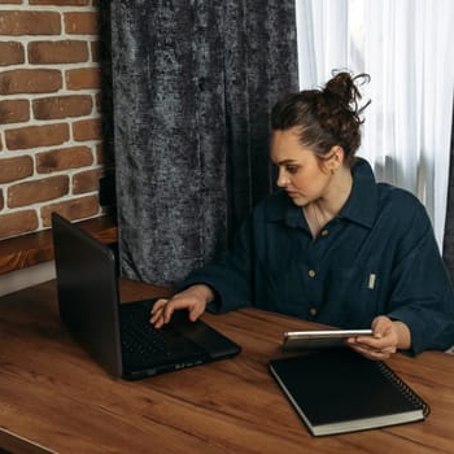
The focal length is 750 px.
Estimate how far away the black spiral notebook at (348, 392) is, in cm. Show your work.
Opposite edges: (269, 362), (428, 412)
True size ≈ 27.2 cm
Apparent size = √((428 - 269)² + (412 - 362)²) = 167 px
Distance from the camera = focal length × true size / apparent size = 750 × 27.2 / 167 = 122.2 cm
